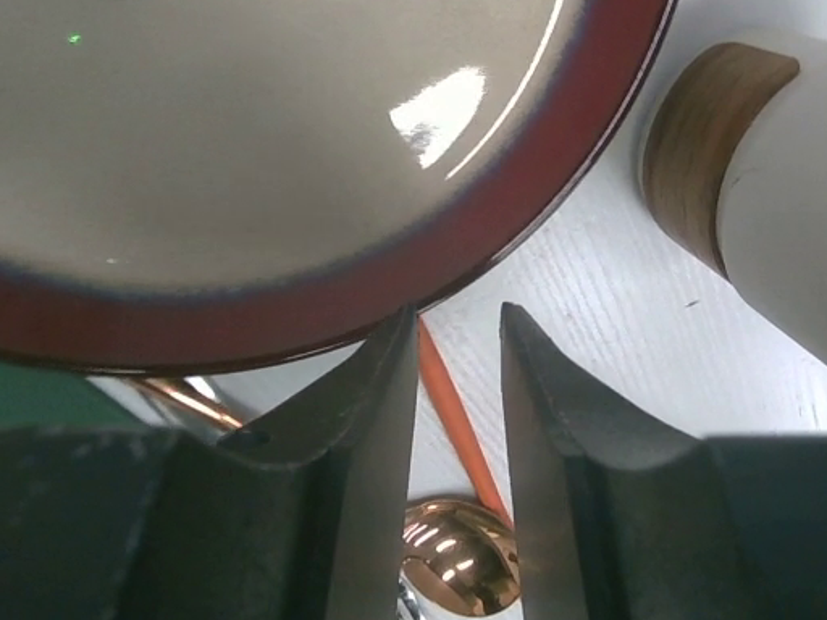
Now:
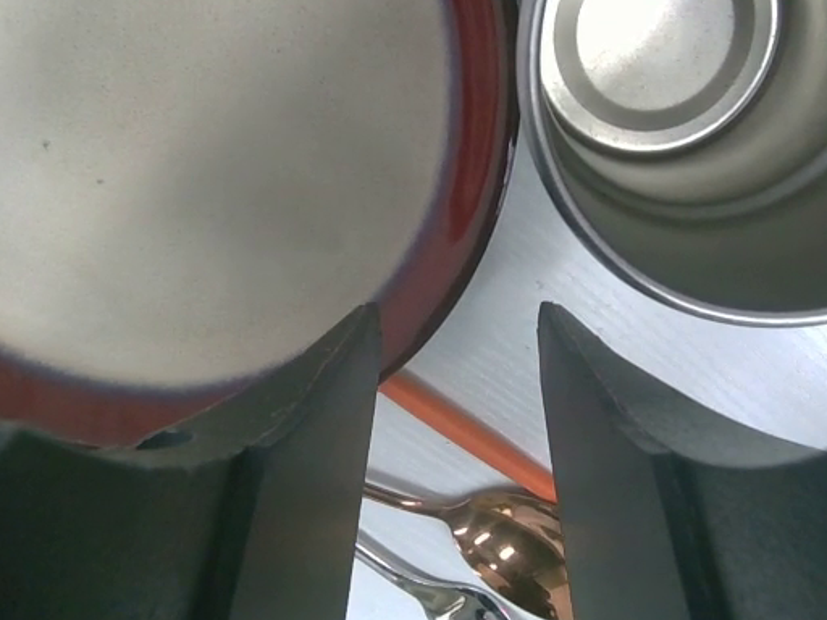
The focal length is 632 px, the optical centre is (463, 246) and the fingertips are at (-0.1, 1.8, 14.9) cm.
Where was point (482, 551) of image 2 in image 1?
[443, 558]
